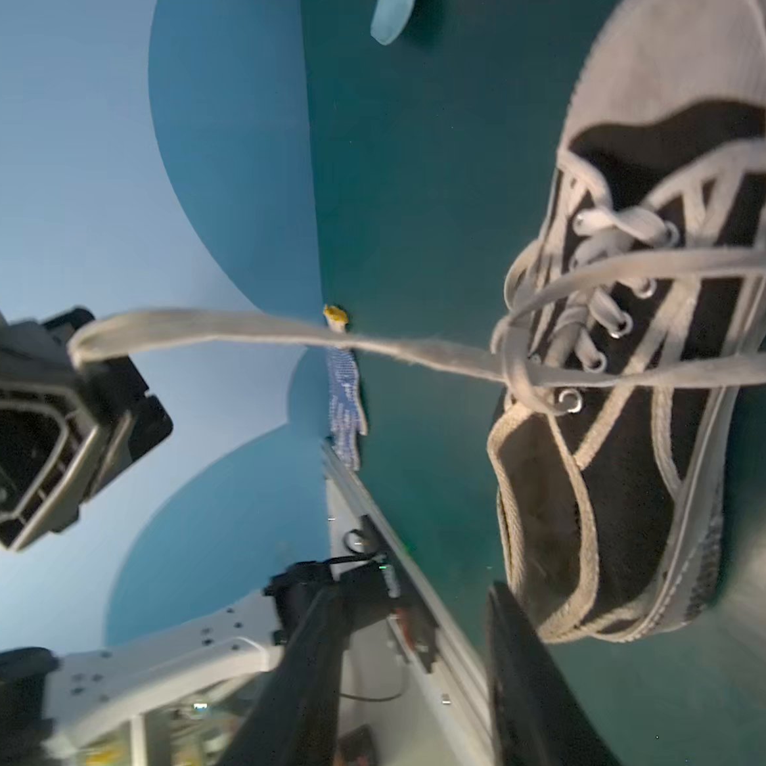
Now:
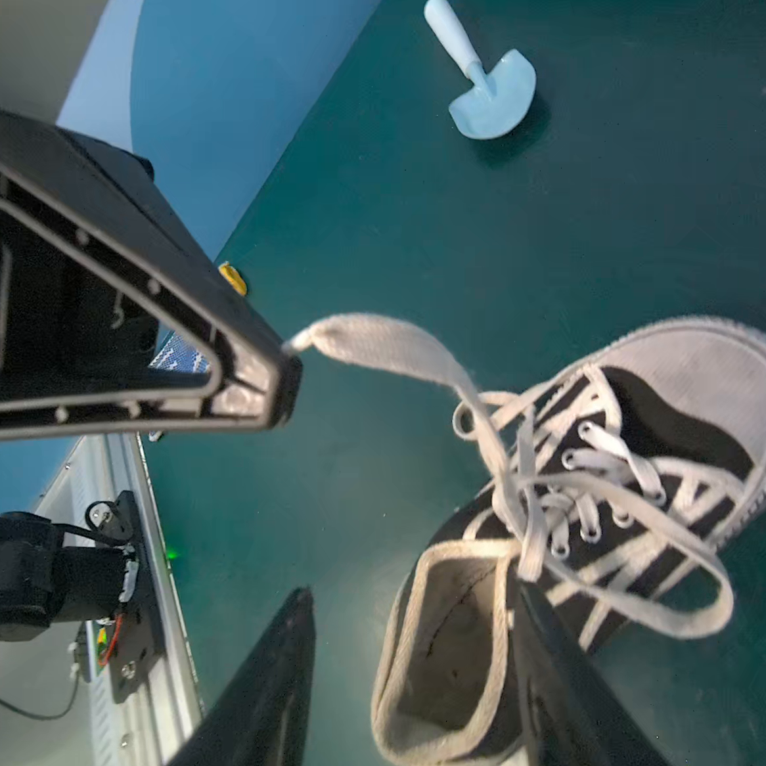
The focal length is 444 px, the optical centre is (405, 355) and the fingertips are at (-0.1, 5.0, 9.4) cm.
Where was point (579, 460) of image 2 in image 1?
[581, 259]
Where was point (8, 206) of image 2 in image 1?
out of view
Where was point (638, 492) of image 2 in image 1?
[644, 247]
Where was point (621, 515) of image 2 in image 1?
[641, 286]
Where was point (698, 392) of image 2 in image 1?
[660, 82]
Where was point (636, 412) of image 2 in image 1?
[624, 162]
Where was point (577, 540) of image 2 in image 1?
[611, 343]
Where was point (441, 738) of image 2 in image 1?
[563, 603]
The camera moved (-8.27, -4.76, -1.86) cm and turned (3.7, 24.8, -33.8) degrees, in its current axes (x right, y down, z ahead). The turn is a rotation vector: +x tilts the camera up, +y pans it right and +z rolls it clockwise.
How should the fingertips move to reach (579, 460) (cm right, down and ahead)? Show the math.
Match in image 1: (581, 259)
Lens distortion: small
Without the rotation = (581, 259) rotated by (-3.7, -24.8, 33.8) degrees = (403, 345)
Parallax in x = 403 − 579 = -176 px
Pixels from centre = 403 − 405 = -2 px
Depth = (focal length × move right − pixels from centre × move ahead) / parallax = (444 × (-8.27) − (-2) × (-1.86)) / (-176) = (-3671.88 − 3.72) / (-176) = -3675.6 / (-176) = 20.9 cm
Right of the camera ≈ 8.2 cm
Down from the camera ≈ 4.7 cm
Offset = (right, down, depth) − fingertips = (8.2, 4.7, 20.9) − (-0.1, 5.0, 9.4) = (8.3, -0.3, 11.5) cm
If I closed now, would that point be between the fingertips? no
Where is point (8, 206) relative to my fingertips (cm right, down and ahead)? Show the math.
Match in image 1: out of view, so can't triangulate
Estimated depth ≈ 8.3 cm
Right of the camera ≈ -7.4 cm
Down from the camera ≈ -2.6 cm
Offset = (right, down, depth) − fingertips = (-7.4, -2.6, 8.3) − (-0.1, 5.0, 9.4) = (-7.3, -7.6, -1.1) cm
If I closed now, would that point be between the fingertips? no
